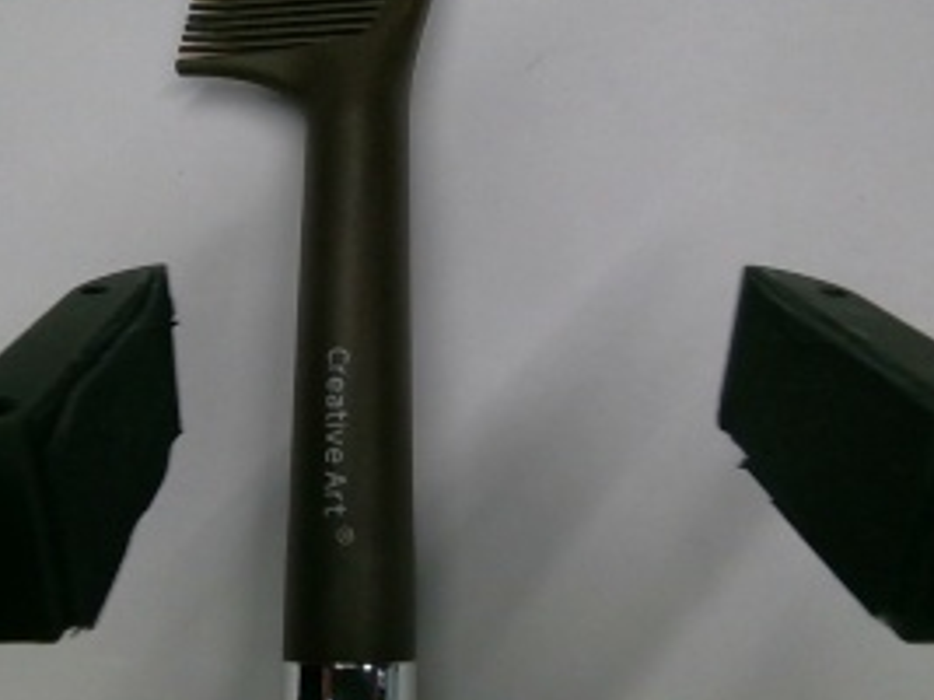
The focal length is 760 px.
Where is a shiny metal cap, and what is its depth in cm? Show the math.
Pixel: (344, 698)
Edge pixels: (288, 696), (414, 696)
Apparent size = 414 - 288 = 126 px
Physical size ≈ 1.7 cm
Depth = focal length × physical size / apparent size = 760 × 1.7 / 126 = 10.3 cm
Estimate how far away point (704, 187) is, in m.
0.14
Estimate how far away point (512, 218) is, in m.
0.14
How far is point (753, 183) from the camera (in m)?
0.14
